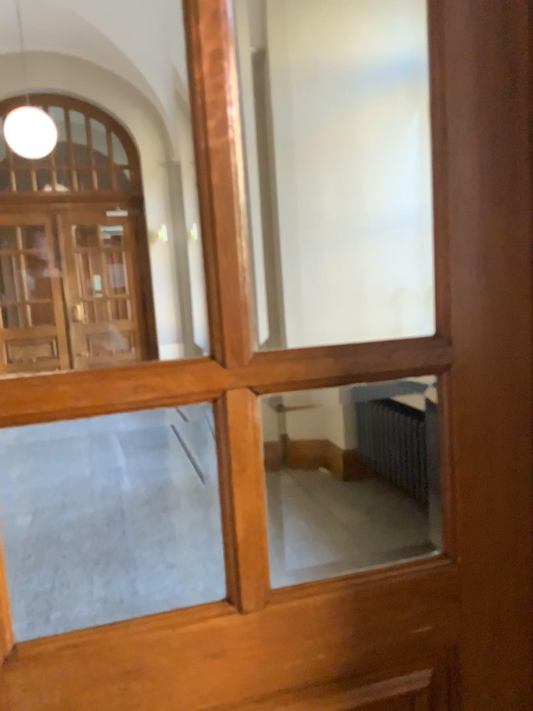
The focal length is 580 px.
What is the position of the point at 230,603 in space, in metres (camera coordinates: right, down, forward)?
(-0.05, 0.40, 0.90)

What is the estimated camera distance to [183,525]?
3668 mm

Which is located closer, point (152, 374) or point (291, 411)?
point (152, 374)

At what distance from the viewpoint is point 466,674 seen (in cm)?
102

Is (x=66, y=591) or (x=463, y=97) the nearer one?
(x=463, y=97)

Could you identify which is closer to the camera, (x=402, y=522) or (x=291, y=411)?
(x=402, y=522)

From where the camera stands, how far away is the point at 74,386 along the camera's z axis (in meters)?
0.78

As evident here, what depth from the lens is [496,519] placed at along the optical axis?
100 centimetres

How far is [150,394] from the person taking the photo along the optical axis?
82cm

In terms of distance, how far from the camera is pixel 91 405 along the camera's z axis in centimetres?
80

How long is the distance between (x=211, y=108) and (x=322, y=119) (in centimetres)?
387

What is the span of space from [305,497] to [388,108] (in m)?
2.88

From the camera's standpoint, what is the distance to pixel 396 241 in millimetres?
4426

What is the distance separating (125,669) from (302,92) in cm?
428

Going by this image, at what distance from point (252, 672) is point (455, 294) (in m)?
0.67

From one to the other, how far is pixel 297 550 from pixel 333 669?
245 cm

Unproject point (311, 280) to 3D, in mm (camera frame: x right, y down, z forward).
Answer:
(359, -528, 4559)

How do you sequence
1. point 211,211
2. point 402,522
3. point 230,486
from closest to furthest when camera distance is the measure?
1. point 211,211
2. point 230,486
3. point 402,522

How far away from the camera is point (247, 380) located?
853mm

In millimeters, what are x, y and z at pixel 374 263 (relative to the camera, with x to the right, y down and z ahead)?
(844, -646, 4465)

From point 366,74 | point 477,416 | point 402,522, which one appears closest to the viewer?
point 477,416

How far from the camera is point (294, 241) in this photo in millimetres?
4527

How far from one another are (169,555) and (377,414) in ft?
5.28
